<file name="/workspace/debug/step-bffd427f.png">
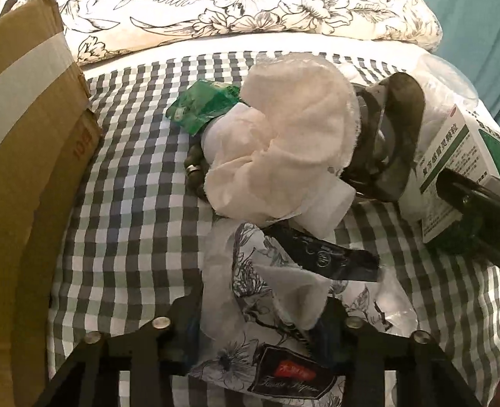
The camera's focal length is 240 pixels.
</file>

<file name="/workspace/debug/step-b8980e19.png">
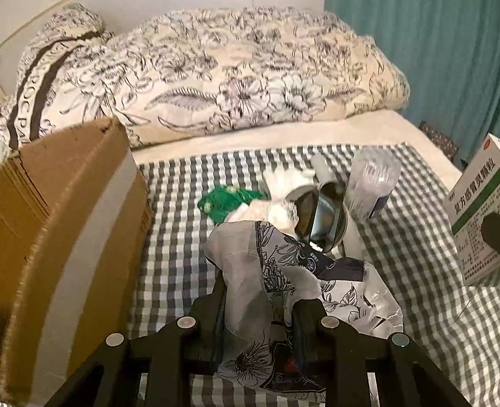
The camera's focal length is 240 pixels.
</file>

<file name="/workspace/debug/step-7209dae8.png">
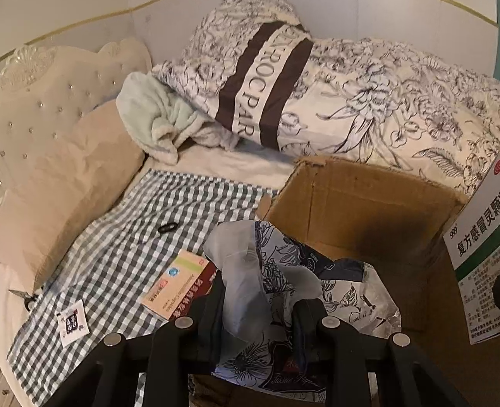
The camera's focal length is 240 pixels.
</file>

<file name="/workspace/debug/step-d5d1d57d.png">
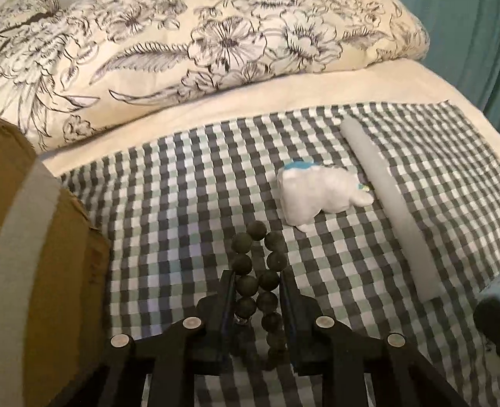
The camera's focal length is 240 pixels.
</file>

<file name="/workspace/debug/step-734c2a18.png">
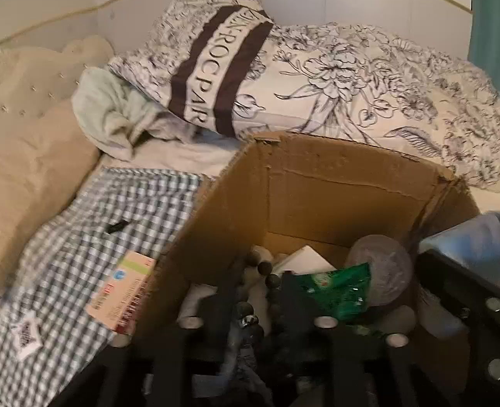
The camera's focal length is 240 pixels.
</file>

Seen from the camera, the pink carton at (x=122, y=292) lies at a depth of twenty-four centimetres.
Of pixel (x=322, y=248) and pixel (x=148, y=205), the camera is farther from pixel (x=148, y=205).
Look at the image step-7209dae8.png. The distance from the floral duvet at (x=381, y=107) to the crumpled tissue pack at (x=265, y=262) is forty-three centimetres.
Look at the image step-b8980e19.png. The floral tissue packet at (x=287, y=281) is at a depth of nine centimetres.
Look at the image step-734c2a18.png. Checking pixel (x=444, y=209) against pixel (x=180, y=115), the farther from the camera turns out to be pixel (x=180, y=115).
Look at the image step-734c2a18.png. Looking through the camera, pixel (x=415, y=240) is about twenty-four centimetres away.
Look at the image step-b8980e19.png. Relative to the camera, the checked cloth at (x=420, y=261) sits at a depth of twenty-four centimetres.
